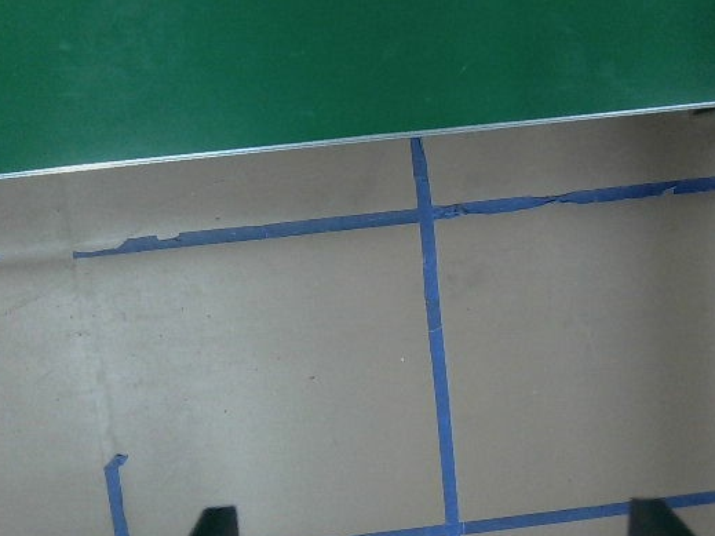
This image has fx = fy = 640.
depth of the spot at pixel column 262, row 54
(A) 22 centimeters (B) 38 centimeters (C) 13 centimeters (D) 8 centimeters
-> (B) 38 centimeters
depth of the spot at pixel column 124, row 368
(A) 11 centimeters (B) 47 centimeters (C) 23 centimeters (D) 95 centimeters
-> (B) 47 centimeters
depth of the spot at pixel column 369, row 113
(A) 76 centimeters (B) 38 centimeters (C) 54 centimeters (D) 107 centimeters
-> (B) 38 centimeters
